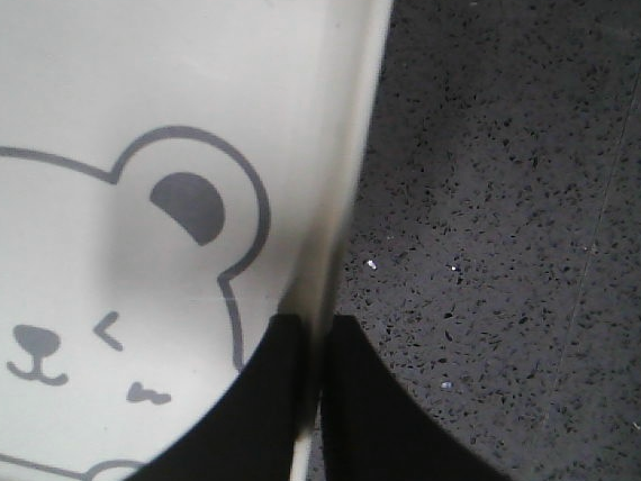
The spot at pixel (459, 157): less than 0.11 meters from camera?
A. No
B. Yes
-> A. No
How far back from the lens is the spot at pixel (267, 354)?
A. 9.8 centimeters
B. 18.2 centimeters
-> A. 9.8 centimeters
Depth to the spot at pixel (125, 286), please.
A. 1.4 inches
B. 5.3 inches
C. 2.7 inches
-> B. 5.3 inches
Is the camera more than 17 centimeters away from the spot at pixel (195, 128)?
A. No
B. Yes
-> A. No
